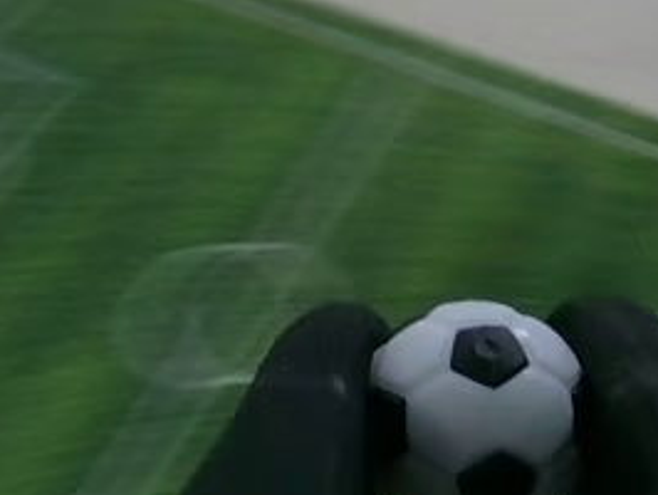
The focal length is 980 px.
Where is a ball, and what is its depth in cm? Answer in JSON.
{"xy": [473, 382], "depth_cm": 8.4}
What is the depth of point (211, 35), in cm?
26.2
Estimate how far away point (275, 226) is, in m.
0.222
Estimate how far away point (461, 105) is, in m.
0.246
